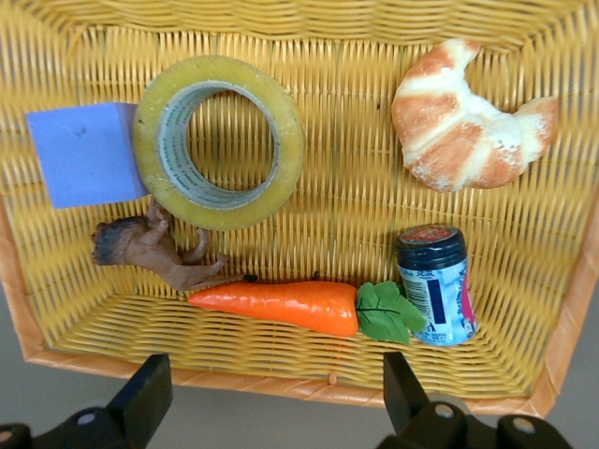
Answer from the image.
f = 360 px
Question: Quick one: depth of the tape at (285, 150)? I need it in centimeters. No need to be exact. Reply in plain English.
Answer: From the viewpoint of this photo, the tape at (285, 150) is 23 cm away.

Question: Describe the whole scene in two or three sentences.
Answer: A yellow woven basket with a brownish-orange rim sits on a grey surface and holds a mix of items. Inside are a roll of tape, a bluish-purple block, a brown toy animal, a carrot, a small jar with a dark lid and a croissant. Two black gripper fingers are visible at the bottom edge.

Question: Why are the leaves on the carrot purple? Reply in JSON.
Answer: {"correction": "The leaves on the carrot are green, not purple."}

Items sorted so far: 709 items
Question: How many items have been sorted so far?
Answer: 709 items

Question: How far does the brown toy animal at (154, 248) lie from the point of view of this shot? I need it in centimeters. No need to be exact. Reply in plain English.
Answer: The brown toy animal at (154, 248) appears at a camera distance of 28 cm.

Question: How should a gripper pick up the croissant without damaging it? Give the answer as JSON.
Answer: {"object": "croissant", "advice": "Close the jaws gently around a thick part of the curved body and lift slowly, using light force in case it is soft."}

